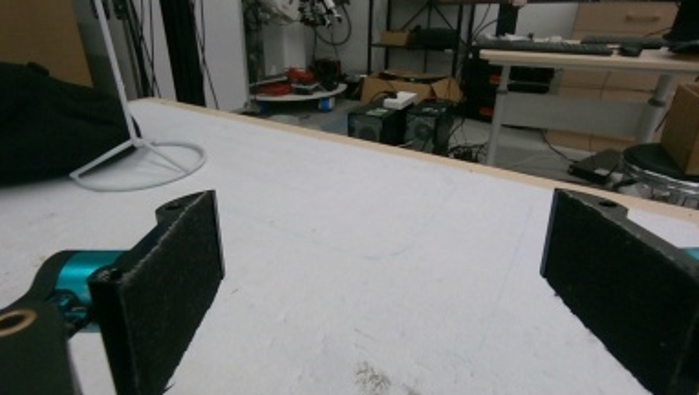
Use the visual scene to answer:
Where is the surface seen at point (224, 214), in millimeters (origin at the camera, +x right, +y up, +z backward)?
(-109, -15, -342)

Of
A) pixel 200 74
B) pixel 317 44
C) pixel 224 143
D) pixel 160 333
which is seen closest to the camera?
pixel 160 333

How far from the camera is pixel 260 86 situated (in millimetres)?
2898

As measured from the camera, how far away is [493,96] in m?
2.619

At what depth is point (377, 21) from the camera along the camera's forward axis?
3.217 meters

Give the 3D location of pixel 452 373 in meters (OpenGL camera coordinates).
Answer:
(0.052, -0.089, -0.203)

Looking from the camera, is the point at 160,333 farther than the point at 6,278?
No

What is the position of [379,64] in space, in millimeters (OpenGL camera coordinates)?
(251, 1110, -3322)

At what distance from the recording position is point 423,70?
3107 mm

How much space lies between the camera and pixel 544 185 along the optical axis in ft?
1.347

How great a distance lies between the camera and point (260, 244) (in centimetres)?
30.3

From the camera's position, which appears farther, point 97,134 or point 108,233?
point 97,134

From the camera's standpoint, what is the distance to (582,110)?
1628 millimetres

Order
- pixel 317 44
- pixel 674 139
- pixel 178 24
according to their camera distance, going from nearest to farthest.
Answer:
pixel 674 139, pixel 178 24, pixel 317 44

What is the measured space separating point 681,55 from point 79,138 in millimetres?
1611

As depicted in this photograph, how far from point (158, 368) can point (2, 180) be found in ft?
1.494

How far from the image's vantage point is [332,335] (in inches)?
8.78

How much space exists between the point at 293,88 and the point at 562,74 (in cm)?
177.2

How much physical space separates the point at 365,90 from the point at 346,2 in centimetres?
84.0

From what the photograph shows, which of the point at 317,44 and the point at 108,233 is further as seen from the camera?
the point at 317,44

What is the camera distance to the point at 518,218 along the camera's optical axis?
0.347 m

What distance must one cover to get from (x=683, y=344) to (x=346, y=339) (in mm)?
175

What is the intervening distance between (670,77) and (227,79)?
2.351m
